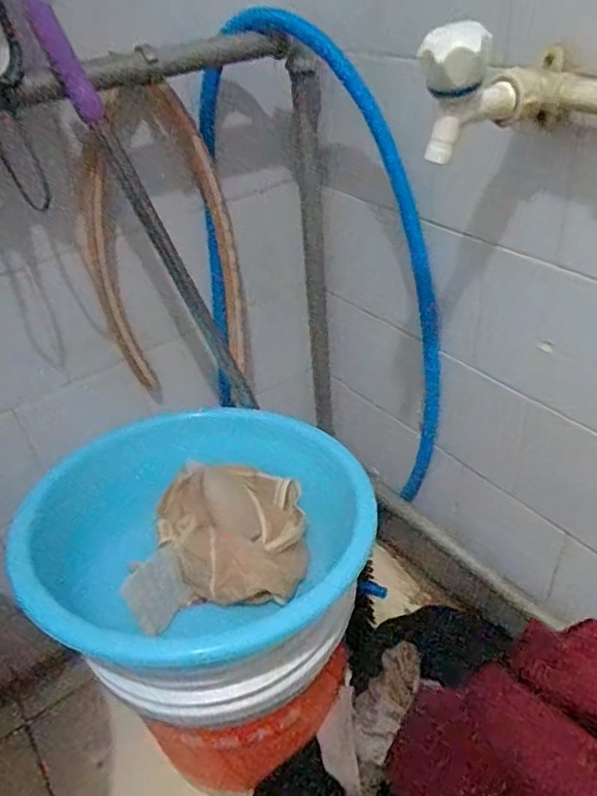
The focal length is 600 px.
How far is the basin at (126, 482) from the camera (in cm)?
63.8
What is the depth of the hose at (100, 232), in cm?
69.5
